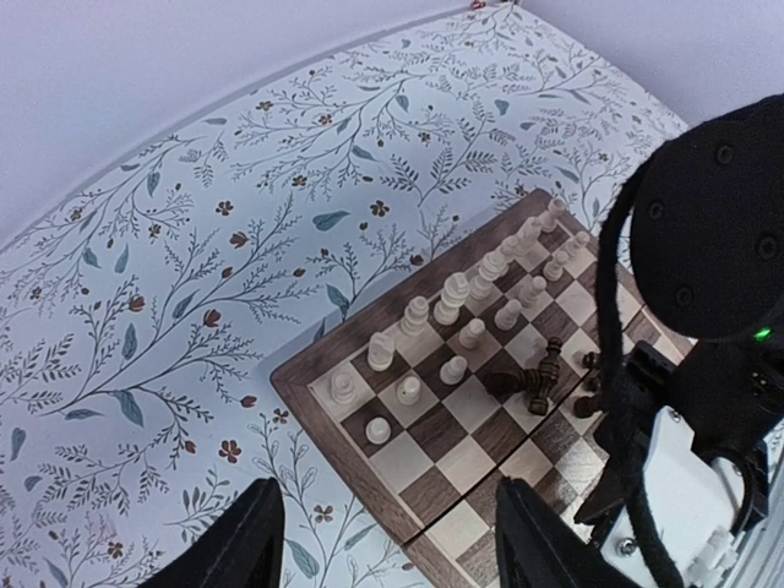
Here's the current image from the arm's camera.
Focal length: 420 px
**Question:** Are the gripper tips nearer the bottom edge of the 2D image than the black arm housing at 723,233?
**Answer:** Yes

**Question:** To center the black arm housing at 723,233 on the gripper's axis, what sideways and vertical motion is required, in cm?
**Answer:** 8.1 cm right / 6.5 cm up

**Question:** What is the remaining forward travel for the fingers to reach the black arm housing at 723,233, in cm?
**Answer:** Roughly 1.4 cm

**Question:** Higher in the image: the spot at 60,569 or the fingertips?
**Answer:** The fingertips

